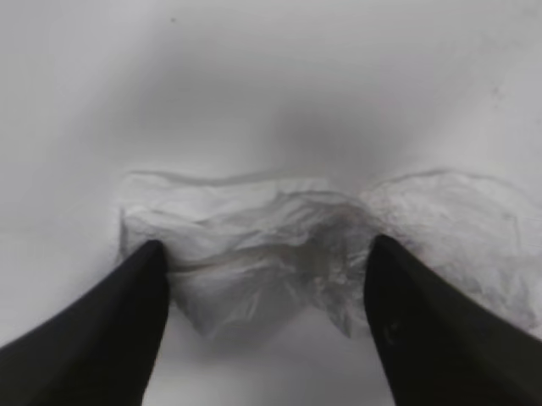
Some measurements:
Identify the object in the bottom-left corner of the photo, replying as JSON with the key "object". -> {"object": "gripper finger"}
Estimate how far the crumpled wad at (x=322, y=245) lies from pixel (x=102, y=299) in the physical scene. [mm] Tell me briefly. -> Roughly 59 millimetres in a straight line.
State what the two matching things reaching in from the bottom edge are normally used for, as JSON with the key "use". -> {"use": "grasping and holding objects"}
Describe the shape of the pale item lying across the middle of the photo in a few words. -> long, irregular and crumpled
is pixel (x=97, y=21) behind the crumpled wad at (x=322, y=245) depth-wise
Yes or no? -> No
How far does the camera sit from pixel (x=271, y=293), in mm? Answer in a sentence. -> It's 126 millimetres away.
